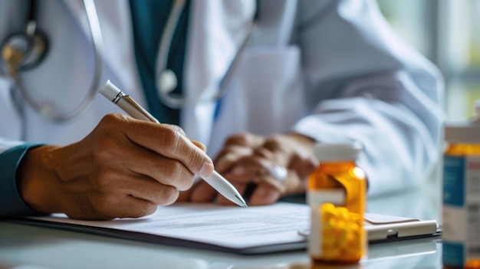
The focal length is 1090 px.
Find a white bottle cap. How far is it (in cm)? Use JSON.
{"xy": [337, 151], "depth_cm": 64.7}
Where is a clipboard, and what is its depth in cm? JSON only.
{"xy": [215, 218], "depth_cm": 83.3}
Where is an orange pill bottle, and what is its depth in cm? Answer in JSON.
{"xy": [337, 205], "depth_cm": 65.1}
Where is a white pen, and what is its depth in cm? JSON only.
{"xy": [146, 116], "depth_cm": 81.2}
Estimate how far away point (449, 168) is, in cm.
65.0
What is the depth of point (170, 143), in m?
0.780
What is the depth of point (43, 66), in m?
1.072
